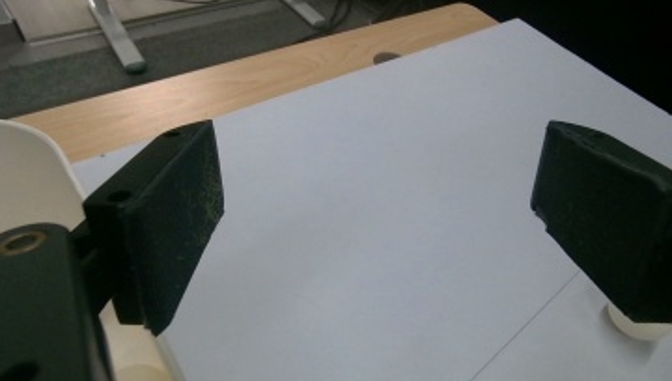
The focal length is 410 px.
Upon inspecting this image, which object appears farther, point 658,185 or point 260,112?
point 260,112

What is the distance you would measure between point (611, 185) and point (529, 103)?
451mm

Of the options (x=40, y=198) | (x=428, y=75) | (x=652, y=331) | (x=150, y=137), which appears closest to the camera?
(x=40, y=198)

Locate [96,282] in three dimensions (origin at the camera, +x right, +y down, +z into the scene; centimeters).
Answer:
(-4.0, 1.6, 7.0)

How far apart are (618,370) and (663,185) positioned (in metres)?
0.285

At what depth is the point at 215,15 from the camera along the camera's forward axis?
1814 millimetres

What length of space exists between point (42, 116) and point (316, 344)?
0.338 m

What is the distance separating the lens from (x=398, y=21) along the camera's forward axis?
1.996 ft

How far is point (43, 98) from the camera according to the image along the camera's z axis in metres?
1.342

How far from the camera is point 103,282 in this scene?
0.237 ft

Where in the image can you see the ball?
(643, 325)

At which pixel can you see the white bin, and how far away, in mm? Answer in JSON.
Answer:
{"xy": [4, 170], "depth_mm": 167}

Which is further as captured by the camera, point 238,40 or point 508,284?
point 238,40

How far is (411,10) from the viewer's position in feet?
5.312

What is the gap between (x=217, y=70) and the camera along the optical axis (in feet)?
1.549

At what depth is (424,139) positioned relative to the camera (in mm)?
408

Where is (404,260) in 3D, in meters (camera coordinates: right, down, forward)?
(0.053, 0.054, 0.313)

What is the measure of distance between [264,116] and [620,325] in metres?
0.346

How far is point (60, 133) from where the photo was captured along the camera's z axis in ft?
1.242
